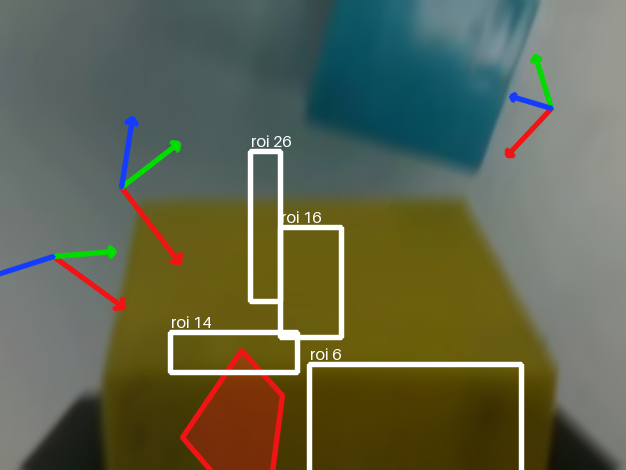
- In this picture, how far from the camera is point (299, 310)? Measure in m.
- Depth: 0.110 meters.
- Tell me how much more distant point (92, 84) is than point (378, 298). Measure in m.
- by 0.155 meters
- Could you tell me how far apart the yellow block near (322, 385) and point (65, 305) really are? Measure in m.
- Around 0.200 meters, point to point.
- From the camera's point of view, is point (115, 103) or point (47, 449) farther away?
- Point (115, 103) is deeper.
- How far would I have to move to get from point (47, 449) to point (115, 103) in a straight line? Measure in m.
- My estimate is 0.174 meters.
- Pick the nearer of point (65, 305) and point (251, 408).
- Pretty sure it's point (251, 408).
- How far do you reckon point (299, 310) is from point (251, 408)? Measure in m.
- The distance is about 0.013 meters.
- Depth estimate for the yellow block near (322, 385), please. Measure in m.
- The yellow block near (322, 385) sits about 0.100 meters away.
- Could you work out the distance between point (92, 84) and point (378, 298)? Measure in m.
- 0.174 meters or so.
